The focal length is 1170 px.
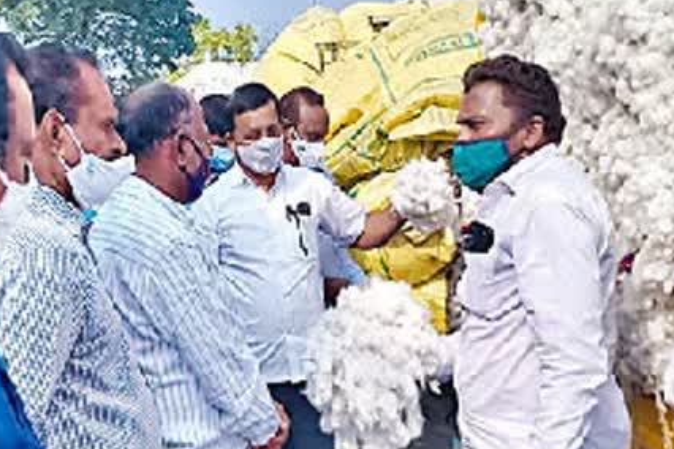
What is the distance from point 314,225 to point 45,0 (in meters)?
18.1

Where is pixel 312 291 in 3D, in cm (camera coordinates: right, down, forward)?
(-8, 22, 383)

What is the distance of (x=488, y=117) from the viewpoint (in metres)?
2.80

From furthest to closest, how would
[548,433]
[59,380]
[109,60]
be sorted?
[109,60], [548,433], [59,380]

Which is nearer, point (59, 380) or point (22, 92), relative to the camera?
point (22, 92)

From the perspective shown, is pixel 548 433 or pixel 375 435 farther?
pixel 375 435

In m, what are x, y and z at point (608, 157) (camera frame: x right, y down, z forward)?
(0.73, -0.18, 3.21)

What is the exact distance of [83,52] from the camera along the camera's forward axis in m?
3.27

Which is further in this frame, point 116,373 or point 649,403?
point 649,403

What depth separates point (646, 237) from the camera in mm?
3053

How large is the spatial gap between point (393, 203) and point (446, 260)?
0.50 m

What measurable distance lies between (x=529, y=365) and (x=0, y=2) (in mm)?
19186

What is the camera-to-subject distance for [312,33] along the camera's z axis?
268 inches

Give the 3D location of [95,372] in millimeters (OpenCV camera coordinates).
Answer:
(-460, 283, 2206)

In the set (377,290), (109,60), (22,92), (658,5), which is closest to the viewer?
(22,92)

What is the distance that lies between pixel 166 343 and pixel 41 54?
916mm

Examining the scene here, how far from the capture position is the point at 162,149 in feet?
9.45

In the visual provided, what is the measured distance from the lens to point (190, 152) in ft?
9.65

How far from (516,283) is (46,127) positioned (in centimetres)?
124

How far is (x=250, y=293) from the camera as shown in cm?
372

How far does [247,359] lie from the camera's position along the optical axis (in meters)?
2.83

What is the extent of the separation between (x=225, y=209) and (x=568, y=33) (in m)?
1.22

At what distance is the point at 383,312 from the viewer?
143 inches
